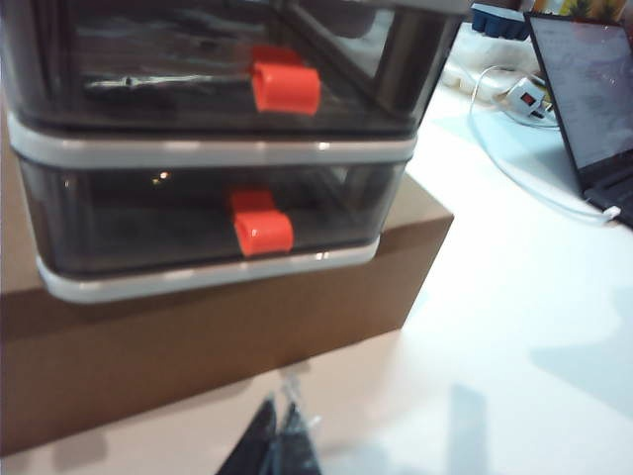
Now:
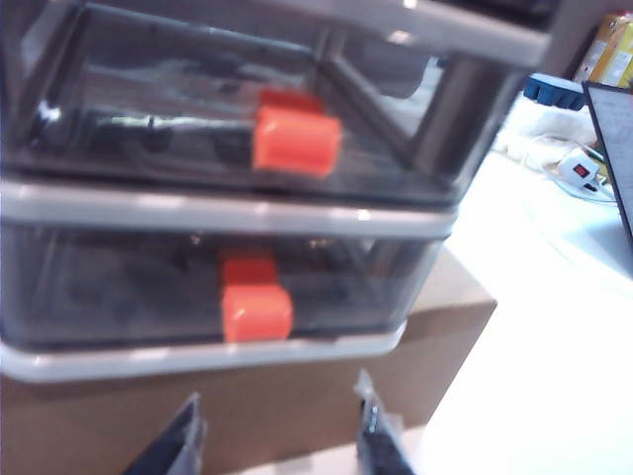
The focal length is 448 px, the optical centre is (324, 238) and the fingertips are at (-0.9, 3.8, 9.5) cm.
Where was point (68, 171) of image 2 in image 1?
[103, 126]
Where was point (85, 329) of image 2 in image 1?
[124, 257]
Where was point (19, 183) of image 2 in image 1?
[66, 137]
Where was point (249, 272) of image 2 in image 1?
[253, 200]
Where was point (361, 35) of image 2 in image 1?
out of view
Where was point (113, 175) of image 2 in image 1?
[141, 126]
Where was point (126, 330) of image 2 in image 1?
[158, 255]
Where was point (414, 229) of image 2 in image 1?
[382, 155]
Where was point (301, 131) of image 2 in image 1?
[291, 80]
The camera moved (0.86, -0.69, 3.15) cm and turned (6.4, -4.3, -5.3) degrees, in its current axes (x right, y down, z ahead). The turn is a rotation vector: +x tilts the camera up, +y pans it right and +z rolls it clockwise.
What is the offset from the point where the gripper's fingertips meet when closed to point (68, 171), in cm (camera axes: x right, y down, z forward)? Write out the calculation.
Same point in image 1: (103, 126)
Lens distortion: small
Without the rotation = (103, 126) rotated by (-6.4, 4.3, 5.3) degrees = (156, 163)
Shift in x = 156 - 68 = 88 px
Pixels from centre = 156 - 324 = -168 px
Depth = (focal length * move right - pixels from centre * move ahead) / shift = (448 * 0.86 - (-168) * 3.15) / 88 = (385.28 - (-529.2)) / 88 = 914.48 / 88 = 10.4 cm
Right of the camera = (x - centre x) * depth / focal length = (68 - 324) * 10.4 / 448 = -5.9 cm
Down from the camera = (y - centre y) * depth / focal length = (171 - 238) * 10.4 / 448 = -1.6 cm
Offset = (right, down, depth) - fingertips = (-5.9, -1.6, 10.4) - (-0.9, 3.8, 9.5) = (-5.0, -5.4, 0.9) cm
Between the fingers? no
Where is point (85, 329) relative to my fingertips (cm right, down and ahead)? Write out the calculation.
Same point in image 1: (124, 257)
Lens distortion: small
Without the rotation = (124, 257) rotated by (-6.4, 4.3, 5.3) degrees = (158, 289)
Shift in x = 158 - 85 = 73 px
Pixels from centre = 158 - 324 = -166 px
Depth = (focal length * move right - pixels from centre * move ahead) / shift = (448 * 0.86 - (-166) * 3.15) / 73 = (385.28 - (-522.9)) / 73 = 908.18 / 73 = 12.4 cm
Right of the camera = (x - centre x) * depth / focal length = (85 - 324) * 12.4 / 448 = -6.6 cm
Down from the camera = (y - centre y) * depth / focal length = (329 - 238) * 12.4 / 448 = 2.5 cm
Offset = (right, down, depth) - fingertips = (-6.6, 2.5, 12.4) - (-0.9, 3.8, 9.5) = (-5.7, -1.3, 2.9) cm
Between the fingers? no
